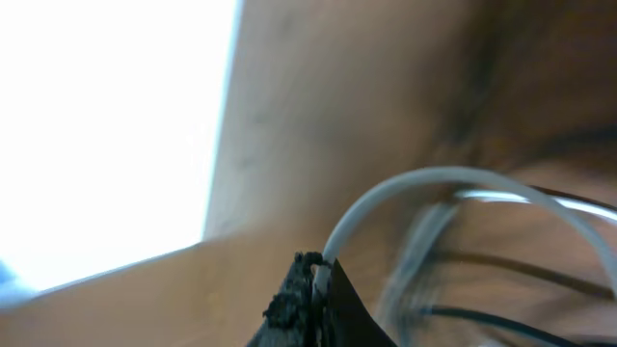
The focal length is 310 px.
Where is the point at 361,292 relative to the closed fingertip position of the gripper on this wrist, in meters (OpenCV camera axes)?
(0.040, 0.052, 0.130)

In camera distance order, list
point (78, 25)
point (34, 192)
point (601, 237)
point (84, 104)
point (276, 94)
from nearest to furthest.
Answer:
point (601, 237), point (276, 94), point (78, 25), point (84, 104), point (34, 192)

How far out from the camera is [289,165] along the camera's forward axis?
0.28 m

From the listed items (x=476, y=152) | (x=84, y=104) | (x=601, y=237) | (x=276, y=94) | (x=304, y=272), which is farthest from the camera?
(x=84, y=104)

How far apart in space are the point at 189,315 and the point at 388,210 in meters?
0.72

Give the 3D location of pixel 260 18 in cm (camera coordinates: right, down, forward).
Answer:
(-3.9, -13.2, 26.8)

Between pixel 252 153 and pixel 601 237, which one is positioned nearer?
pixel 601 237

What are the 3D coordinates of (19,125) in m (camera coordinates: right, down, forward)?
(-0.321, -0.052, 0.348)

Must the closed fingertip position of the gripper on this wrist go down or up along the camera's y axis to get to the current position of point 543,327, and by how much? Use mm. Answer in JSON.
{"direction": "down", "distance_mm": 29}

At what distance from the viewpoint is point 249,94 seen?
12.54 inches

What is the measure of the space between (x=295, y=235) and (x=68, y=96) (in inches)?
11.72

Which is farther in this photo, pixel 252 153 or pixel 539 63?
pixel 252 153

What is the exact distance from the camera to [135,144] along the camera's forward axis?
44.8 centimetres

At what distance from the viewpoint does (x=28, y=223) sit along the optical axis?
1.581 feet

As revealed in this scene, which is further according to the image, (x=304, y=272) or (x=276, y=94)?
(x=276, y=94)

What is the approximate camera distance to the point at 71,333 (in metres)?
0.66

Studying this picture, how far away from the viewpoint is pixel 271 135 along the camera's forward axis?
0.968ft

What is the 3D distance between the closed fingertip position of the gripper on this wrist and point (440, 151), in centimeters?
9.7

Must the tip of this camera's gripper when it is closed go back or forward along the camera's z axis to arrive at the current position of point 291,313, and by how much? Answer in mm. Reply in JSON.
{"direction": "back", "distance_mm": 31}

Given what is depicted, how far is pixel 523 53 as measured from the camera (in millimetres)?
114

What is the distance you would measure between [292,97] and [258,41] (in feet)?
0.23

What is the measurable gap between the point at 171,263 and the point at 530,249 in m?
0.82

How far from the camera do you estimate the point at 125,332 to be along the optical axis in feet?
2.26

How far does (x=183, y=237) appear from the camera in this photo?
0.77m

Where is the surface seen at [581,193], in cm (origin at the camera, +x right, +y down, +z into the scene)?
(9.6, 0.7, 10.8)

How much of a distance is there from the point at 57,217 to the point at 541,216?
626 mm

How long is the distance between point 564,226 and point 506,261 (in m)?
0.03
